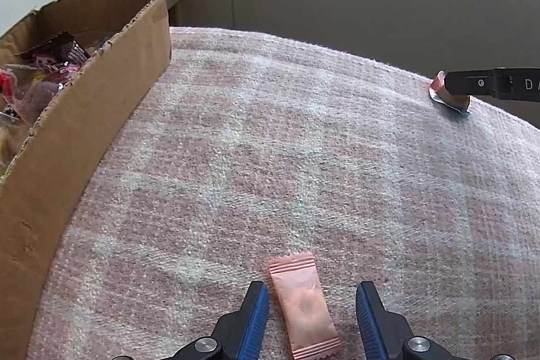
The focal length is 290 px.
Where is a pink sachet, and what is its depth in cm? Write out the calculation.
Location: (304, 311)
Endpoints: (282, 313), (325, 300)
Apparent size = √((325 - 282)² + (313 - 300)²) = 45 px
Actual size ≈ 2.0 cm
Distance = focal length × actual size / apparent size = 290 × 2.0 / 45 = 12.9 cm
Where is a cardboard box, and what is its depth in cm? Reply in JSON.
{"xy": [80, 135], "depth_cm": 10.6}
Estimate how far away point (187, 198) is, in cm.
13.9
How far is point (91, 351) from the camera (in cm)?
9.4
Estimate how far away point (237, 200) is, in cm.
14.4
